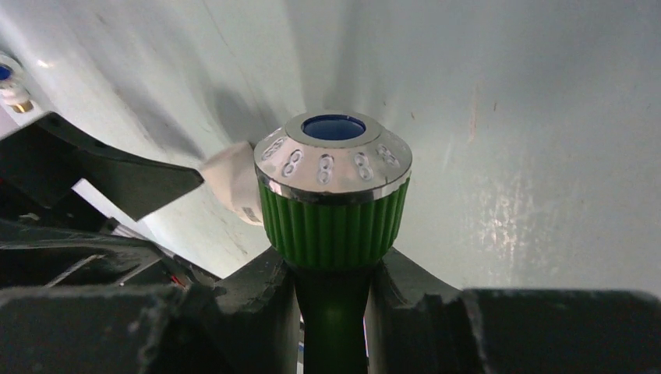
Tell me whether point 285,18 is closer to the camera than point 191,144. yep
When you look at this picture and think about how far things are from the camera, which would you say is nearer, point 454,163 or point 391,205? point 391,205
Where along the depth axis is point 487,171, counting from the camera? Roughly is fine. 132 mm
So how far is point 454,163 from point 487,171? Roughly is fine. 13 mm
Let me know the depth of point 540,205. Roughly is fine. 128 mm
